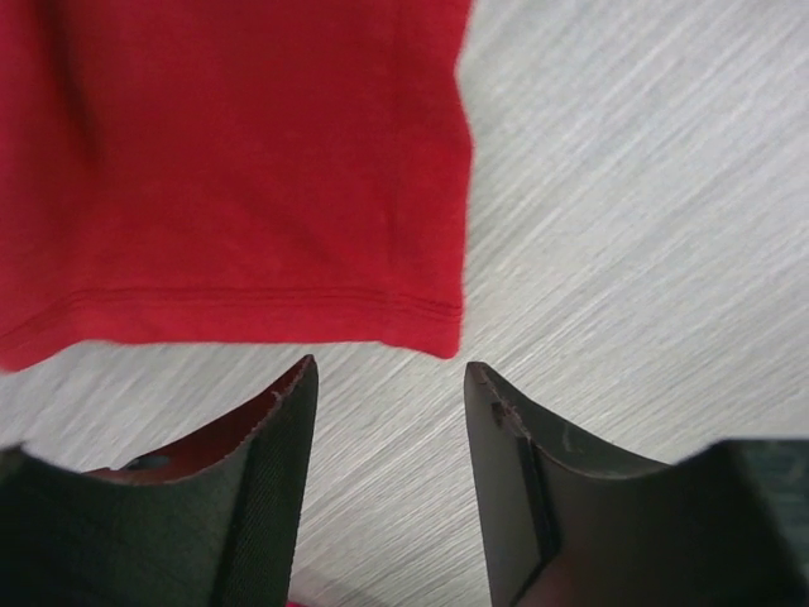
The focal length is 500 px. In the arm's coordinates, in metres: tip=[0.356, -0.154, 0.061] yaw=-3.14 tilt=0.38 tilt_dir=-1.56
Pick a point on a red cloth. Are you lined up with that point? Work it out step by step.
Red cloth: at (229, 171)
Where the gripper would land: (396, 296)
Offset right in the picture ≈ -0.056 m
Offset up in the picture ≈ 0.047 m
Picture right, in the arm's axes = (cos(yaw), sin(yaw)) = (cos(-3.14), sin(-3.14)) = (-1.000, -0.002)
Picture up, in the arm's axes = (-sin(yaw), cos(yaw)) = (0.002, -1.000)
Move = offset right × picture right + offset up × picture up = -0.056 × (-1.000, -0.002) + 0.047 × (0.002, -1.000) = (0.056, -0.047) m
New position = tip + move = (0.356, -0.154) + (0.056, -0.047) = (0.412, -0.201) m
Length of the move = √(0.056² + (-0.047)²) = 0.073 m
Lined up (within 0.02 m)? 0.073 ≥ 0.02, so no
